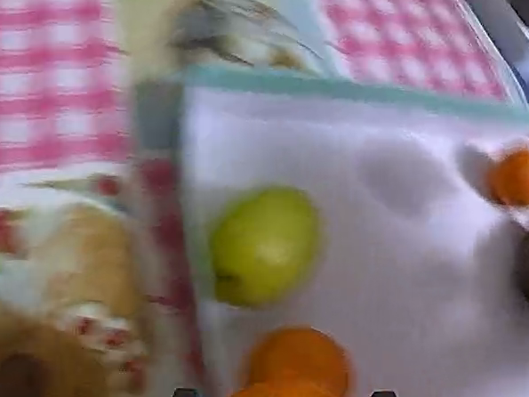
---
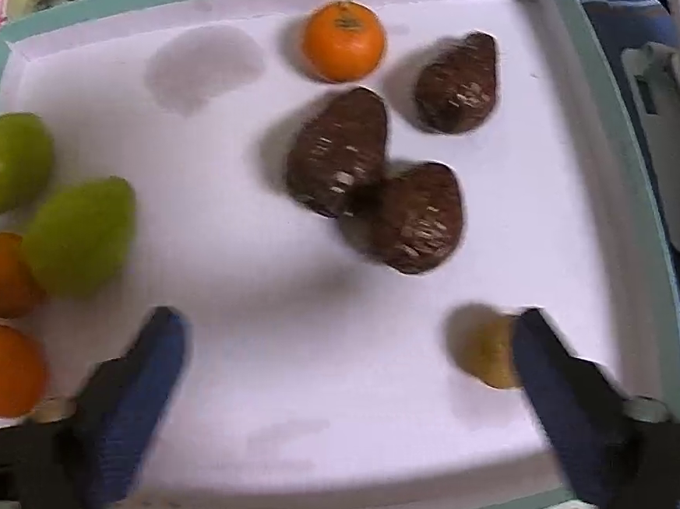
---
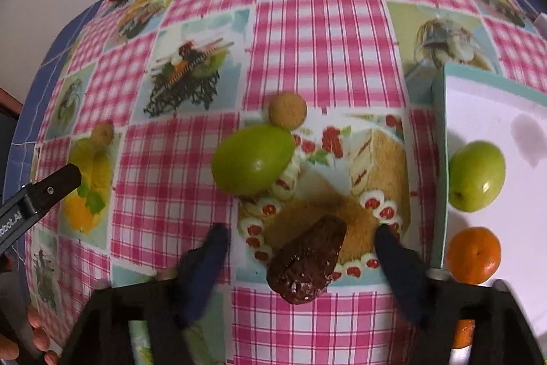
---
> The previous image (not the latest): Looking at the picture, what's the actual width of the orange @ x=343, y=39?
3.5 centimeters
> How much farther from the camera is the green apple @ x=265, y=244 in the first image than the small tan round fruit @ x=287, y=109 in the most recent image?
3.2 centimeters
